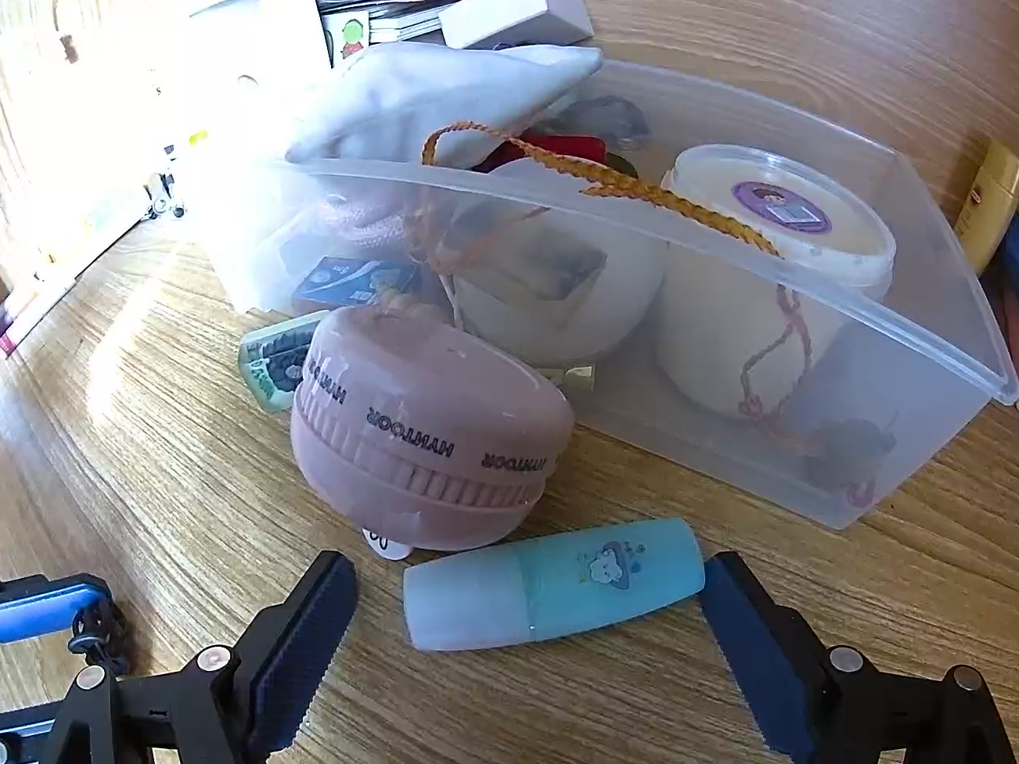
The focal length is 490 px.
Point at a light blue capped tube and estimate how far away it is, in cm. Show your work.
Location: (556, 586)
Opposite edges: (543, 535), (562, 637)
Apparent size = √((562 - 543)² + (637 - 535)²) = 104 px
Physical size ≈ 2.4 cm
Distance = focal length × physical size / apparent size = 490 × 2.4 / 104 = 11.3 cm
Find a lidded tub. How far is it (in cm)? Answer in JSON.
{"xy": [779, 211], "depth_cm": 10.5}
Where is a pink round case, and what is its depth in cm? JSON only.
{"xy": [430, 422], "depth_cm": 8.1}
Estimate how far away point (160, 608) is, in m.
0.111
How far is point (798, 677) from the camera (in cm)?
6.4
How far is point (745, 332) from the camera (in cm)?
9.0
